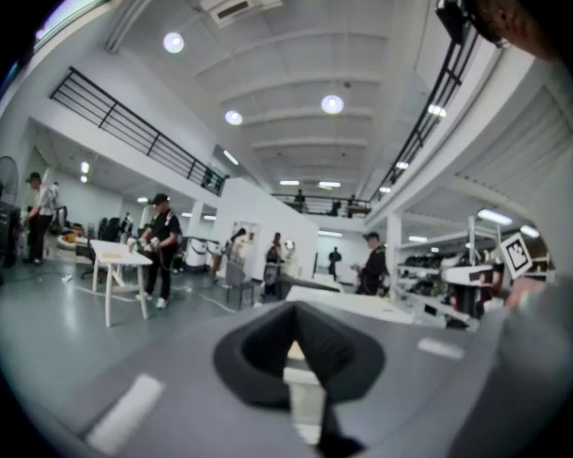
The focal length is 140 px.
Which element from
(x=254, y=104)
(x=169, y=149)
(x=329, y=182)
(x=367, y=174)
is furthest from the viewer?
(x=329, y=182)

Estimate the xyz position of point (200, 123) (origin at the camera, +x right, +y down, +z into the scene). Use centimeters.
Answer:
(-296.7, -359.7, 381.2)

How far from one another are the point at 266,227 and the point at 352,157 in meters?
5.360

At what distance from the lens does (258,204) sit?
15.539 ft

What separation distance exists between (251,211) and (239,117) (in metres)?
3.098

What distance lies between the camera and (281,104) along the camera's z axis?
13.894 ft

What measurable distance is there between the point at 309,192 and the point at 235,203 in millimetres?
5328

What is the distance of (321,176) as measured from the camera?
317.25 inches

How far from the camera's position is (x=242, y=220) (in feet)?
15.449

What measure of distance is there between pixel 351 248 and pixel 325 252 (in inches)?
41.78

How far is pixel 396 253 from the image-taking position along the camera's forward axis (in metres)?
2.550

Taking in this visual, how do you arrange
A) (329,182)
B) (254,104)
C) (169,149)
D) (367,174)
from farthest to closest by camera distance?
(329,182) → (367,174) → (254,104) → (169,149)

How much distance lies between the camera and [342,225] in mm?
5206

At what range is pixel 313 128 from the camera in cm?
513.6

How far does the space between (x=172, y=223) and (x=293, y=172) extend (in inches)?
299.11

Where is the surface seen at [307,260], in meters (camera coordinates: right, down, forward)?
(0.623, 0.934, 4.091)

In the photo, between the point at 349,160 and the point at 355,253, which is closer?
the point at 355,253

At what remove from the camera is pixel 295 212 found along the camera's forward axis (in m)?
4.454

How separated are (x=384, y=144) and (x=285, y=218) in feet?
13.747

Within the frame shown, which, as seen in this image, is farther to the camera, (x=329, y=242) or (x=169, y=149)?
(x=329, y=242)

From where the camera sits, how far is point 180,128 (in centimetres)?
325.3

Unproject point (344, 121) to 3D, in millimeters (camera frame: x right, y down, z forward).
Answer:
(2187, -4174, 4459)

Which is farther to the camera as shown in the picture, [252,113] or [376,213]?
[252,113]
